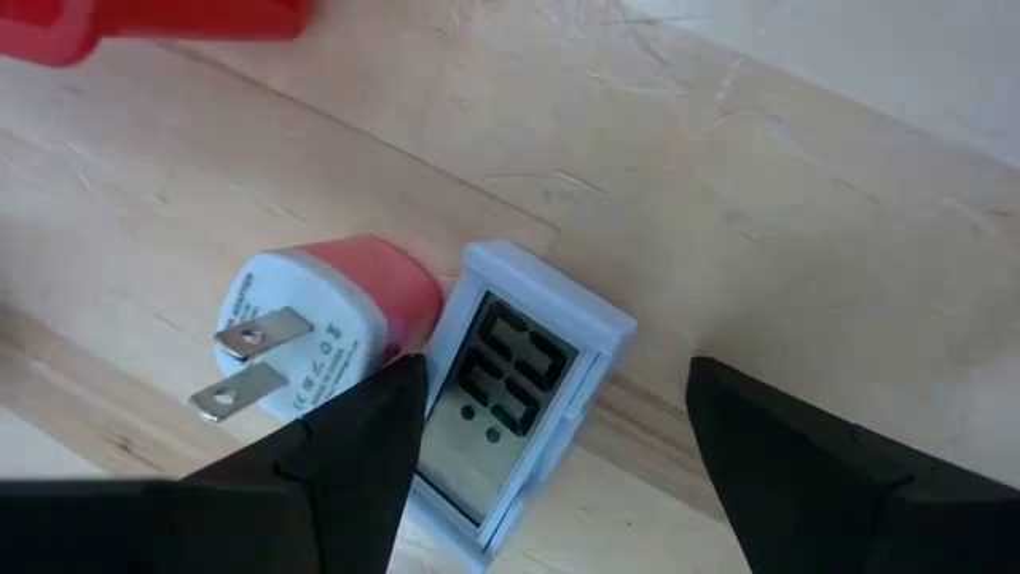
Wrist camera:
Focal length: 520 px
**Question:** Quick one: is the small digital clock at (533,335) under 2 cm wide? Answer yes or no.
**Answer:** No

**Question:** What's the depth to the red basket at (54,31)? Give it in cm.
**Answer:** That's 7.1 cm.

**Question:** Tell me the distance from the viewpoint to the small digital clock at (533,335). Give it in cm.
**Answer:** 9.9 cm or so.

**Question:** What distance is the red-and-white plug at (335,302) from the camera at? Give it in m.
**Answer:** It's 0.087 m away.

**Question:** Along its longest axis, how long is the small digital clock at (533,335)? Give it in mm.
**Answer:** close to 61 mm

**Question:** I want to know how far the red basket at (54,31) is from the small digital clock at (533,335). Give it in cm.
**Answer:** approx 8.5 cm

